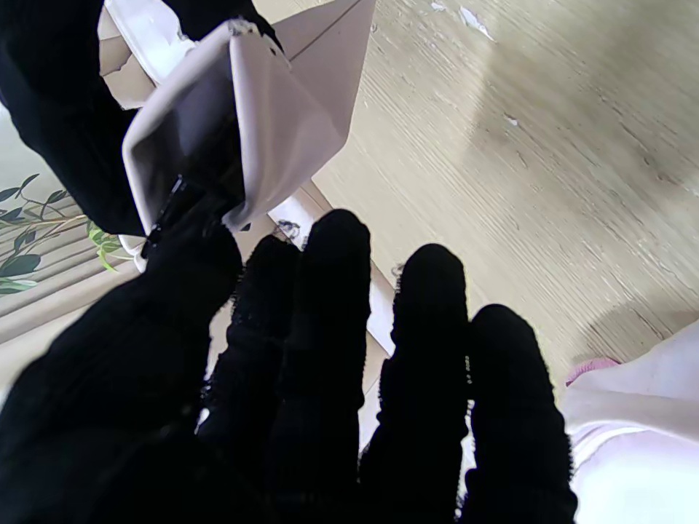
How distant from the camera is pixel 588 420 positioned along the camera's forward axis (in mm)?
216

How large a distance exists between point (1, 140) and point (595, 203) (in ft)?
2.785

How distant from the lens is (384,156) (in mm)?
469

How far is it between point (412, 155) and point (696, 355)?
0.282 meters

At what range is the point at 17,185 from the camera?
22.55 inches

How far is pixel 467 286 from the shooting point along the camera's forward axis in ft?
1.479

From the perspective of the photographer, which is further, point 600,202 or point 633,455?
point 600,202

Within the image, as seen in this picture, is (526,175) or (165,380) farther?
(526,175)

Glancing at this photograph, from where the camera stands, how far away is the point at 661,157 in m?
0.225

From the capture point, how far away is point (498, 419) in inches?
3.95

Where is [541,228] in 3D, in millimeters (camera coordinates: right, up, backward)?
(146, 25, -322)

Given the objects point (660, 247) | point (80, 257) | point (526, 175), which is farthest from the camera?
point (80, 257)

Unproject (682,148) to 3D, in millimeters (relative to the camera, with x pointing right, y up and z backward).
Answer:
(165, 56, -215)

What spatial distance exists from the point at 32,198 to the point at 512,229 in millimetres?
664

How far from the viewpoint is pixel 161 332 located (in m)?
0.064

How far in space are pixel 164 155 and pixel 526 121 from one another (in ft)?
0.830

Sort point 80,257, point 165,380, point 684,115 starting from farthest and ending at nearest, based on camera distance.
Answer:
point 80,257, point 684,115, point 165,380

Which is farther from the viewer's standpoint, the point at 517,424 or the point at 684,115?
the point at 684,115

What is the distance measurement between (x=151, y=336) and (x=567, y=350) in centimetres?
37.5

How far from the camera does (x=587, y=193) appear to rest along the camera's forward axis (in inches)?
10.74

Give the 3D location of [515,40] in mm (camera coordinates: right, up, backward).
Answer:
(102, 138, -261)

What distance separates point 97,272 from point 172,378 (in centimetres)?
56.3

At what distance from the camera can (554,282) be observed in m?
0.337
